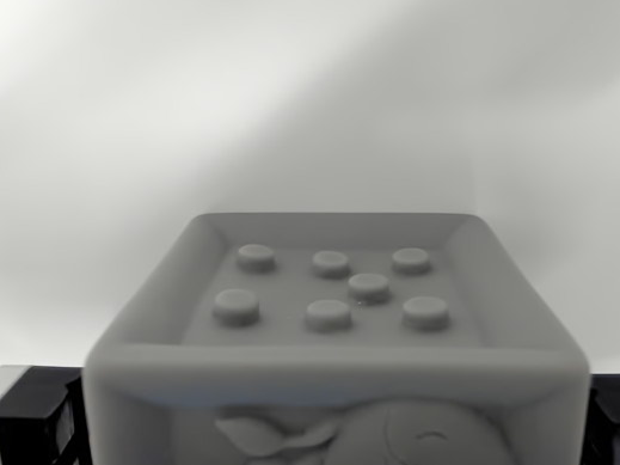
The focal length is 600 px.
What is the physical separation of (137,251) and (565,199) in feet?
0.269

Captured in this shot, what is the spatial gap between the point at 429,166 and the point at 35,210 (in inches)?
2.93

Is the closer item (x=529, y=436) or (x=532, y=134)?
(x=529, y=436)

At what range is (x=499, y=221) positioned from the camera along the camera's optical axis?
11.3 cm

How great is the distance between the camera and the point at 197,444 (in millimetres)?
70

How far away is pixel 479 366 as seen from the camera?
0.066 metres

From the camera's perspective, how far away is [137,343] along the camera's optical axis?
0.233 ft

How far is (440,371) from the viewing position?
66 millimetres

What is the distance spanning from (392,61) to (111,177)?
56 millimetres

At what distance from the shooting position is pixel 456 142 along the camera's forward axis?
109mm

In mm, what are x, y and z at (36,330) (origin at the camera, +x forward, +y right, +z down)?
(126, -55, 20)

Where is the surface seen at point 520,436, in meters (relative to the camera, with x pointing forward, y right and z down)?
(0.068, 0.024, 0.023)

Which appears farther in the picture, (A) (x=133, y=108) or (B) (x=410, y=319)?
(A) (x=133, y=108)

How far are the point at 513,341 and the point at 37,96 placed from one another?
0.297 ft

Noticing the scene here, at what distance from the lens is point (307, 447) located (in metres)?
0.070

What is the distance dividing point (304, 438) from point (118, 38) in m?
0.075

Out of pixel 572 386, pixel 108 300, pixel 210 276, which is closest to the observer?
pixel 572 386

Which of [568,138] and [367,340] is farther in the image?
[568,138]

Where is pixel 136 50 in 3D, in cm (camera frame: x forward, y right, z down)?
(10.7, -3.0, -3.2)

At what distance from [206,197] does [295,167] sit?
0.059ft

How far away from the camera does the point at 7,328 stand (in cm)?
12.6

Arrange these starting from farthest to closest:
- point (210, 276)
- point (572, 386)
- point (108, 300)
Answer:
1. point (108, 300)
2. point (210, 276)
3. point (572, 386)

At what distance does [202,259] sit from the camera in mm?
94
